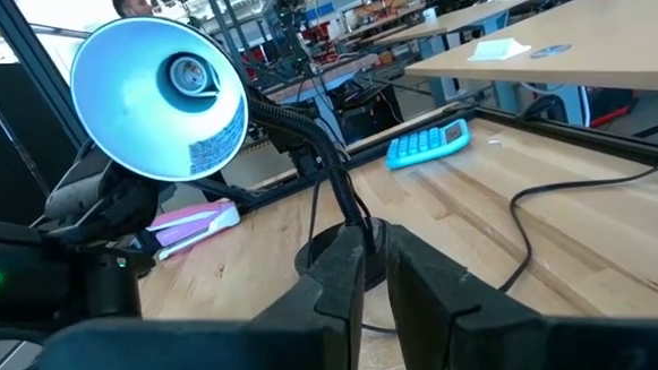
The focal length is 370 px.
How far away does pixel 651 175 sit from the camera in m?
0.369

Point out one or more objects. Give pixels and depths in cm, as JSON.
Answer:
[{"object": "lamp shade", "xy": [161, 99], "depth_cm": 35.9}]

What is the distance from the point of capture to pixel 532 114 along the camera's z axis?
0.591 metres

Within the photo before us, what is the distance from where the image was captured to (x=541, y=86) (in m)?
0.762

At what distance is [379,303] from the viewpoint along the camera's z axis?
0.362 metres

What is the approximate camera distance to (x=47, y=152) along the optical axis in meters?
2.891

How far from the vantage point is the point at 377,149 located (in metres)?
0.760

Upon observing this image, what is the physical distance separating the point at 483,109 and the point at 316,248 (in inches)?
19.01

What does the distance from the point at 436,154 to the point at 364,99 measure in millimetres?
2152

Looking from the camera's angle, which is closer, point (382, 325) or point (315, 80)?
point (382, 325)

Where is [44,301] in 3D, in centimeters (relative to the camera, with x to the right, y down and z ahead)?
(-17.7, 7.3, 23.3)

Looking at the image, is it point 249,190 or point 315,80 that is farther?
point 315,80

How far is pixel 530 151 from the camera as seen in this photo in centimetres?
52.5

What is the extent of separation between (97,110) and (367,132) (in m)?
2.427

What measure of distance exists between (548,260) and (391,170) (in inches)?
14.63

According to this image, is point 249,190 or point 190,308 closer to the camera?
point 190,308

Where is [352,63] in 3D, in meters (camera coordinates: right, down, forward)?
(0.152, -0.764, 2.299)

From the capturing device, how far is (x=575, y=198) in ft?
1.263
